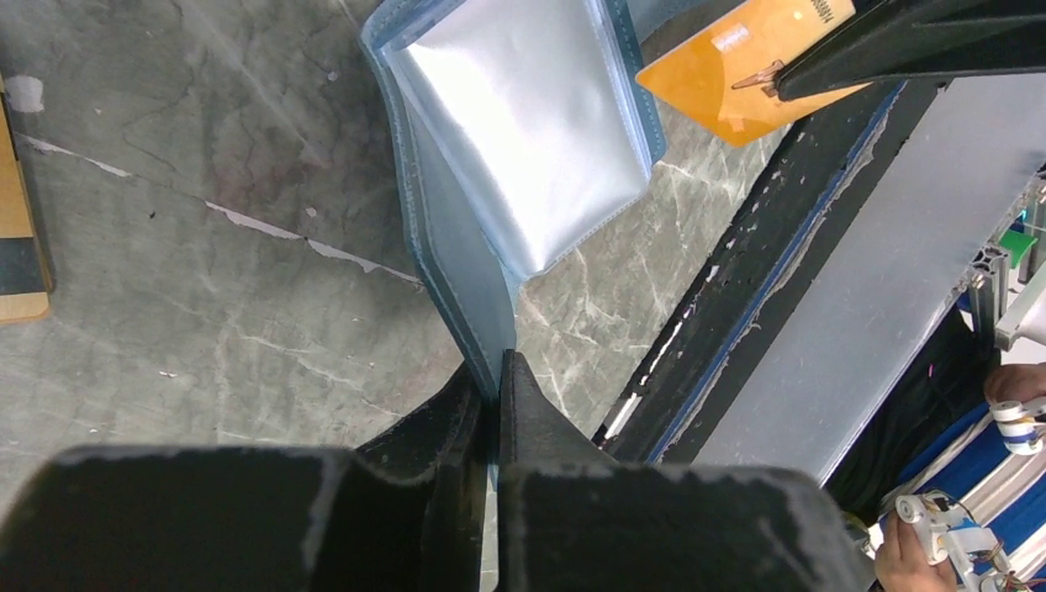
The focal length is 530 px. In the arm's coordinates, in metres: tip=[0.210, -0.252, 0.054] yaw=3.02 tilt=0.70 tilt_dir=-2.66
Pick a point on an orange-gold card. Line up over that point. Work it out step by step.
Orange-gold card: at (709, 77)
Spot straight below the gripper: (425, 293)
Gap right in the image ~ 0.082 m
Gap up in the image ~ 0.068 m
Image right, in the arm's axes = (cos(yaw), sin(yaw)) = (cos(3.02), sin(3.02)) = (-0.993, 0.121)
Image up, in the arm's axes = (-sin(yaw), cos(yaw)) = (-0.121, -0.993)
Move = gap right * image right + gap up * image up = 0.082 * (-0.993, 0.121) + 0.068 * (-0.121, -0.993) = (-0.090, -0.058) m
Target = tip + move = (0.210, -0.252) + (-0.090, -0.058) = (0.120, -0.310) m
Length of the move = sqrt((-0.090)**2 + (-0.058)**2) = 0.107 m
Already lined up (within 0.02 m)? 0.107 >= 0.02, so no
